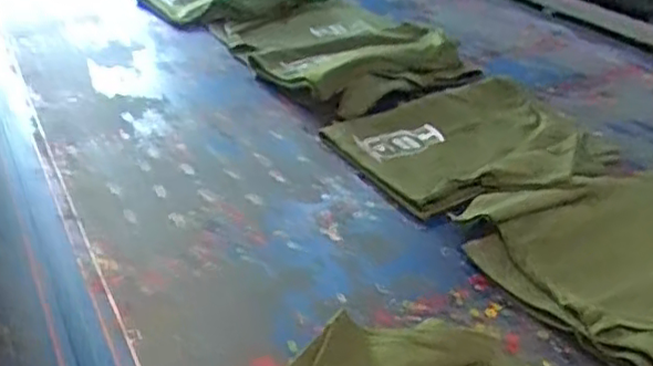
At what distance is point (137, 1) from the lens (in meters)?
1.433

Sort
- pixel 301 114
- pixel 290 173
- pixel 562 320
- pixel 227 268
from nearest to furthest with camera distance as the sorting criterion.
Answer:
pixel 562 320 < pixel 227 268 < pixel 290 173 < pixel 301 114

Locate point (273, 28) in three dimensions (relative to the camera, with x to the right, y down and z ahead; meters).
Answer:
(-0.104, -0.307, 1.341)

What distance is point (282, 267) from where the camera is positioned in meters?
0.744

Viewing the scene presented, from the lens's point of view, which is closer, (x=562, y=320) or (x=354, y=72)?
(x=562, y=320)

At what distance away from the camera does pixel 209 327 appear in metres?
0.681

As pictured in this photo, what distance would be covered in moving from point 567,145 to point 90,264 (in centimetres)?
62.0

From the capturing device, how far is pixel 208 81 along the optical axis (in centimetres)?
111.2

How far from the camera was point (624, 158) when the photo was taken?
92.5 centimetres

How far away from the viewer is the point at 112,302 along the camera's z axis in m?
0.707

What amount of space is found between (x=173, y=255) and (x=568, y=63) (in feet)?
2.822

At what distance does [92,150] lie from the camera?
3.220ft

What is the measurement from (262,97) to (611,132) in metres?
0.537

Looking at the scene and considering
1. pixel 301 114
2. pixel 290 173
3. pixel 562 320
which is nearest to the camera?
pixel 562 320

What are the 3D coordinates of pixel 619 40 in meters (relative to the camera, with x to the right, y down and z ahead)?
(0.625, -0.305, 1.446)

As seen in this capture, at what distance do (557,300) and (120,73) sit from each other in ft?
2.851

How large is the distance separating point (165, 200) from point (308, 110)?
27.5cm

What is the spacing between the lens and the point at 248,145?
100.4cm

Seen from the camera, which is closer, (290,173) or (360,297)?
(360,297)

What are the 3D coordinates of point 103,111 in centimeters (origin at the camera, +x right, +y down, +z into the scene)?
(-35.7, -11.5, 108.4)

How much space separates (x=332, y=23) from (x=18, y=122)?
638mm

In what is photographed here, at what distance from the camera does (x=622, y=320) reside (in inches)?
24.96

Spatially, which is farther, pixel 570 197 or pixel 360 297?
pixel 570 197
